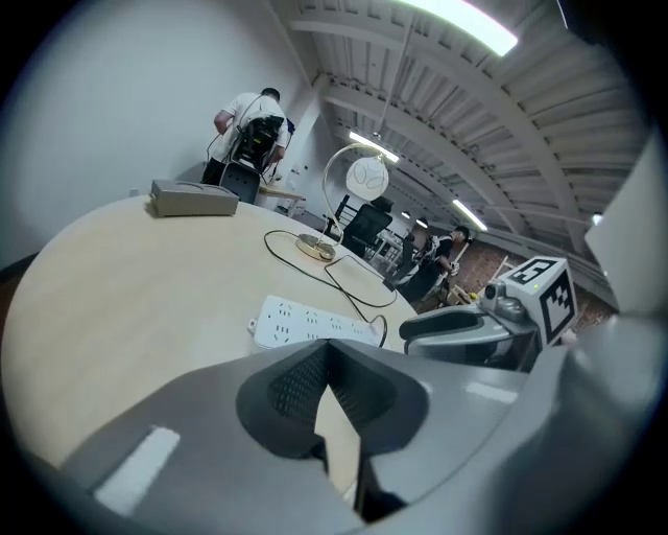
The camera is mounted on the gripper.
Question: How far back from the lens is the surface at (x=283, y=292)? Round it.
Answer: 10 inches

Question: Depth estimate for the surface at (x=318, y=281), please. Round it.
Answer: 14 inches

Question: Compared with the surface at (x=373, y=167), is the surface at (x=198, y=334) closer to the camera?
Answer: Yes

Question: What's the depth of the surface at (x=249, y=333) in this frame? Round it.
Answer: 6 inches

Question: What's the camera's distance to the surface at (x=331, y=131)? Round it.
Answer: 119 inches

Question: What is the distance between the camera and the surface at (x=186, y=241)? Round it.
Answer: 9 inches

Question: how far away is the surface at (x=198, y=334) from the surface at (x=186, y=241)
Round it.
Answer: 8 inches

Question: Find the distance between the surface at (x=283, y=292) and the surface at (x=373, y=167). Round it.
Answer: 15 inches

